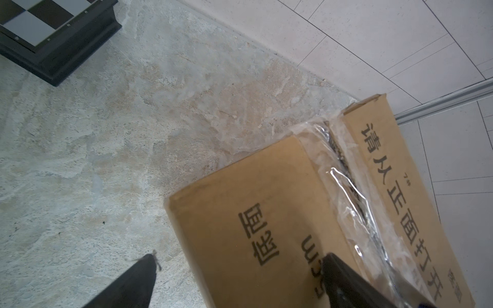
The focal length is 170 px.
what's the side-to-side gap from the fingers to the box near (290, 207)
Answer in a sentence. I'd say 2.7 cm to the right.
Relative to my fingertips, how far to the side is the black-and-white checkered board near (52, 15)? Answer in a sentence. My estimate is 20.1 cm to the left.
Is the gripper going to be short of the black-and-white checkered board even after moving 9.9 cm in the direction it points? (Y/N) Y
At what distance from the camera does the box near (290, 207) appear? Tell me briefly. Approximately 8.5 cm.
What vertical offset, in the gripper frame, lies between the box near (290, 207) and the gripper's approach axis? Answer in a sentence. Move 3.1 cm up.
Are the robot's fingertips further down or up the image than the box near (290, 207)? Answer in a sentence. The robot's fingertips are further down in the image.
